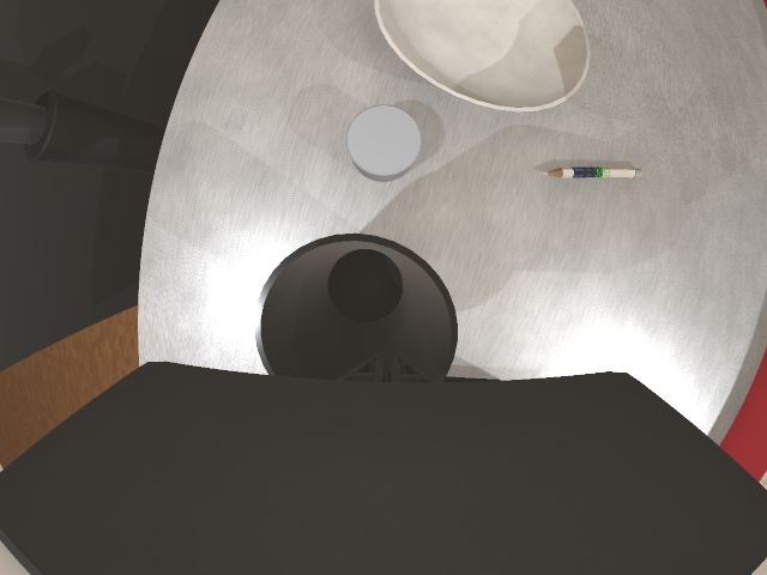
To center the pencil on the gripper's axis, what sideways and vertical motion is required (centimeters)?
17.3 cm to the right, 10.7 cm up
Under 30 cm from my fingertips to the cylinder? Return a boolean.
True
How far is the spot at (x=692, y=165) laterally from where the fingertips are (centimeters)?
34.1 cm to the right
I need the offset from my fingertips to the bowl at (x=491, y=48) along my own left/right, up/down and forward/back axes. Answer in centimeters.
8.3 cm to the right, 20.4 cm up, 12.1 cm forward
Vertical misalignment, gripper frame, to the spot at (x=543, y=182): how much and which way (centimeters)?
9.2 cm up
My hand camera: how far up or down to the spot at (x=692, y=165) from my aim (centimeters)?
14.4 cm up
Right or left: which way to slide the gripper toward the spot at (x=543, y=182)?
Right
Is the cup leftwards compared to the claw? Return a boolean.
True
